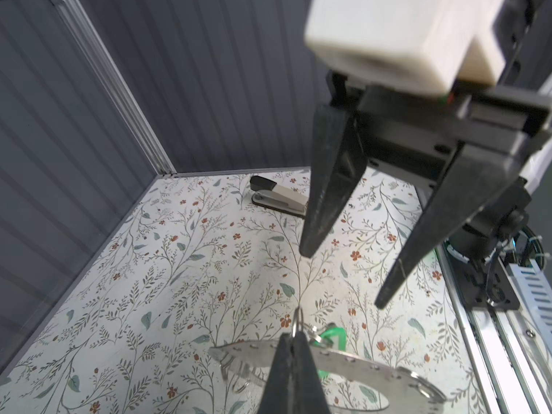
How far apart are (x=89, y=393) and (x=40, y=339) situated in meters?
0.168

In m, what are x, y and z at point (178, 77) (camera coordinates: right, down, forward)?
(-0.238, -0.299, 0.624)

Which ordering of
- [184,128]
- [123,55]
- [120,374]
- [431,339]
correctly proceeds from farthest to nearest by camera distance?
[184,128]
[123,55]
[120,374]
[431,339]

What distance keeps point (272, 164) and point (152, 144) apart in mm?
364

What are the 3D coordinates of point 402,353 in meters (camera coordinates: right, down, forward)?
(0.173, 0.186, 0.322)

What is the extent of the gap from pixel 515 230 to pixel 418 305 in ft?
0.515

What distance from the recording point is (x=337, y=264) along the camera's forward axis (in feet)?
1.432

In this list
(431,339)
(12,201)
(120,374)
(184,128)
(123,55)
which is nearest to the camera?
(431,339)

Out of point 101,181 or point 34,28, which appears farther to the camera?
point 101,181

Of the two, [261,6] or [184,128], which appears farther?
[184,128]

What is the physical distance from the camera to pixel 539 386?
269 millimetres

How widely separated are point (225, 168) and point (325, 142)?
27.40 inches

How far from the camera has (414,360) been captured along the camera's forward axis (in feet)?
1.032

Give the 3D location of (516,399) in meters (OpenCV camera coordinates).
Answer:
(0.280, 0.209, 0.267)

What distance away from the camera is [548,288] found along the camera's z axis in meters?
0.332

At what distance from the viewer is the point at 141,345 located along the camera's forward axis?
0.416 meters

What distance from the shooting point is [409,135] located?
0.366 feet

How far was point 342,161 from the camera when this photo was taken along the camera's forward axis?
0.139 m

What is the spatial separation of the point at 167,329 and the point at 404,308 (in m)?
0.384

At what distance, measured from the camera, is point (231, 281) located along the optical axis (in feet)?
1.511

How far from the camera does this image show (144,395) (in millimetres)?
364

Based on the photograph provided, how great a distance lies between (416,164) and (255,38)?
514 millimetres

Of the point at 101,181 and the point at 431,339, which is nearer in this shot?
the point at 431,339
